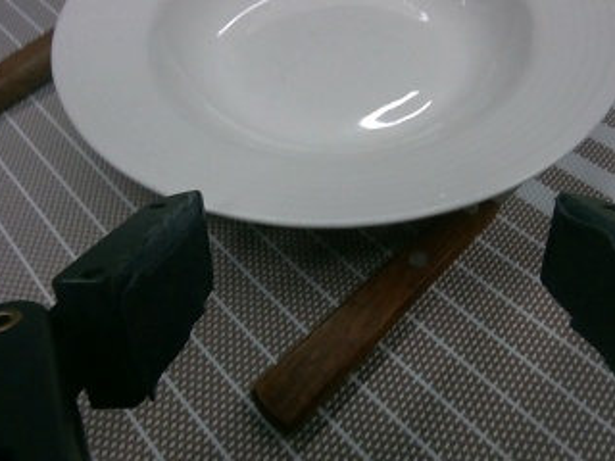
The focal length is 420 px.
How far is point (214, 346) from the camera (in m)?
0.129
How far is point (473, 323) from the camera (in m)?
0.130
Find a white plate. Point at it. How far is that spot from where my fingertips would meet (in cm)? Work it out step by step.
Where the fingertips would meet: at (386, 238), depth ≈ 11.2 cm
White plate: at (327, 95), depth ≈ 17.6 cm
Forward = object depth − fingertip depth = 17.6 − 11.2 = 6.4 cm
Right of the fingertips ≈ -1.9 cm
Down from the fingertips ≈ -5.9 cm
Straight-line distance = √(forward² + right² + down²) = √(6.4² + (-1.9)² + (-5.9)²) = 8.9 cm
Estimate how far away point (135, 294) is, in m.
0.068
